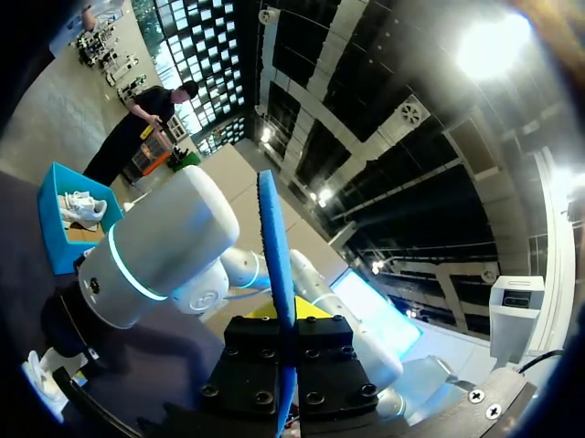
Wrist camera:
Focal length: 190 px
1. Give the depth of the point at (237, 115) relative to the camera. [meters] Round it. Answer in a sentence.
Its depth is about 7.6 metres.
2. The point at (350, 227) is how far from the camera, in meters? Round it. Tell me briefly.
Depth: 7.4 metres.
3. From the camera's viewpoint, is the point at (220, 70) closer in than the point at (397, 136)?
No.
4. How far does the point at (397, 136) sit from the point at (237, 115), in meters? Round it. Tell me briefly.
Approximately 7.0 metres.
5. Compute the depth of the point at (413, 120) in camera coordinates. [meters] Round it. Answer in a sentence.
The camera is 3.0 metres from the point at (413, 120).
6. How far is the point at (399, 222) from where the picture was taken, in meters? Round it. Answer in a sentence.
The point at (399, 222) sits about 5.4 metres away.
